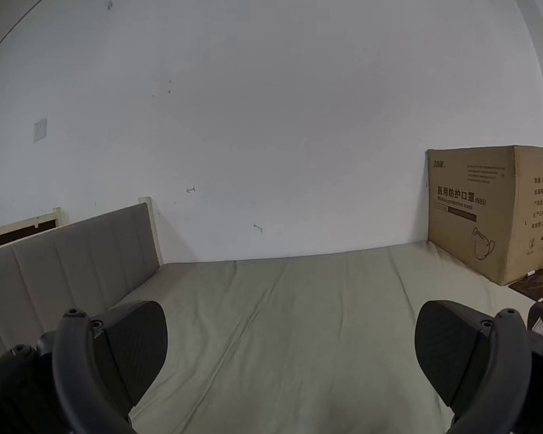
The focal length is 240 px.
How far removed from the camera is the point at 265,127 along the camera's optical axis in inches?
42.80

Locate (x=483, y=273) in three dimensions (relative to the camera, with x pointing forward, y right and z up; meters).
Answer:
(0.648, 0.804, -0.242)

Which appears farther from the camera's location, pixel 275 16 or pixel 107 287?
pixel 275 16

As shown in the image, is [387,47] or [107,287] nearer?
[107,287]

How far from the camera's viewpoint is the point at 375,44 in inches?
36.47

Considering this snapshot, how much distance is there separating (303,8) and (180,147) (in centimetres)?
100.5

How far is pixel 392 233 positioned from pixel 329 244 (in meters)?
0.346

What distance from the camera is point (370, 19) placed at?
89.0cm

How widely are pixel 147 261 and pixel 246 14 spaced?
1406mm

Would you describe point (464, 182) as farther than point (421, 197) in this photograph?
No

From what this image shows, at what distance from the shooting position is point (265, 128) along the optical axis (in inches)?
42.82

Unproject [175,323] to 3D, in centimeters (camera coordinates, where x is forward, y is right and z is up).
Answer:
(69.3, -31.7, -35.2)

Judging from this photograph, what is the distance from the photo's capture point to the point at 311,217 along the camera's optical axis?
1.160 m

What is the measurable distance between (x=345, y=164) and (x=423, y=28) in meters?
0.974

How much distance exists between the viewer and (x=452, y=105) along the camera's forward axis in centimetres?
94.5

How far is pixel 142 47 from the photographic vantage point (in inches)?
40.73

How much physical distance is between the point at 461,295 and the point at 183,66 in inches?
63.26

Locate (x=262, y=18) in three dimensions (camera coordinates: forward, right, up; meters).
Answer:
(0.955, -0.072, 1.039)

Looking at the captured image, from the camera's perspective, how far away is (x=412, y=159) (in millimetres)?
1049

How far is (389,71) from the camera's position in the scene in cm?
95.4

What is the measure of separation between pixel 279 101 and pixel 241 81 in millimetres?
223
